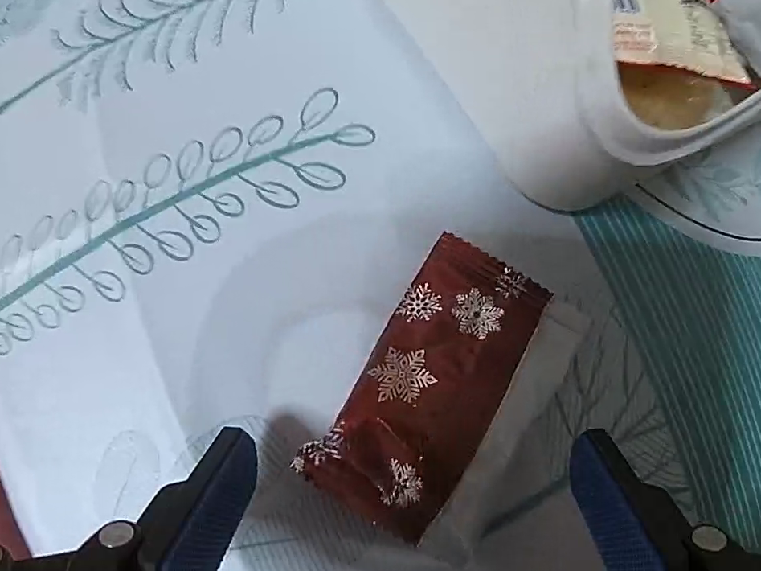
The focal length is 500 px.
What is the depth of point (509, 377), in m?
0.133
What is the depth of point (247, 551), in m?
0.124
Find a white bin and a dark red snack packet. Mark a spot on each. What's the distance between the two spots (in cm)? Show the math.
White bin: at (468, 4), depth: about 11.1 cm
Dark red snack packet: at (435, 398), depth: about 12.6 cm
Gap across the image: about 10.2 cm
Depth gap = 12.6 - 11.1 = 1.5 cm
Total distance = sqrt(gap across the image^2 + depth gap^2) = sqrt(10.2^2 + 1.5^2) = 10.3 cm
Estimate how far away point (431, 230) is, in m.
0.148
